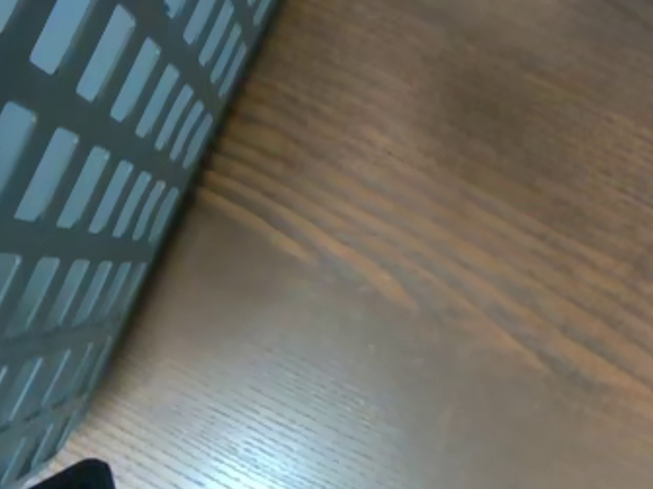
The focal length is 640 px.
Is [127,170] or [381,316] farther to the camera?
[381,316]

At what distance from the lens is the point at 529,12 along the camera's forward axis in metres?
0.337

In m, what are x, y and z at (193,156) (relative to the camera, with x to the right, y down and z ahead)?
(-0.059, -0.040, 0.301)

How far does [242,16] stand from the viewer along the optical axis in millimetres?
276

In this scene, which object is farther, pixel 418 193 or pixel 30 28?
pixel 418 193

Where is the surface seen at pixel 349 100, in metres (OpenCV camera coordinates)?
(0.014, -0.077, 0.343)

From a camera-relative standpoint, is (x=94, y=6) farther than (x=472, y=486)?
No

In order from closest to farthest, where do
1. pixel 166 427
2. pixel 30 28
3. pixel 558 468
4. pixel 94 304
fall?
pixel 30 28, pixel 94 304, pixel 558 468, pixel 166 427

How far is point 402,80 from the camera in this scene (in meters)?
0.341

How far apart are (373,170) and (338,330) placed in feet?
0.283

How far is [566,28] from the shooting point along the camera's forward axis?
0.334 m

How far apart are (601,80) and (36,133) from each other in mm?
279

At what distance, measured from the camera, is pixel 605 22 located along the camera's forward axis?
0.332 metres

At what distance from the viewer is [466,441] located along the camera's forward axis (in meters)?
0.318

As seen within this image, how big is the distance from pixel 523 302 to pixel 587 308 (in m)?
0.034

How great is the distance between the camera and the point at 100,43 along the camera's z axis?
6.93 inches

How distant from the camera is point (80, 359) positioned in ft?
0.892

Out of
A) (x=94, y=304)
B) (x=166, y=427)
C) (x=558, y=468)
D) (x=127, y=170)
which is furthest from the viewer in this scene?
(x=166, y=427)

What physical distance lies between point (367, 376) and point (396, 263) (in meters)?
0.061

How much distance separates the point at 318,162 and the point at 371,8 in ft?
0.291

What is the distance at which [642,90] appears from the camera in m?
0.326

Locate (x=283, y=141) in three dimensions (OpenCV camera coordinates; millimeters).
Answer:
(-21, -54, 345)

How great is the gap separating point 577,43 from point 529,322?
0.153 meters
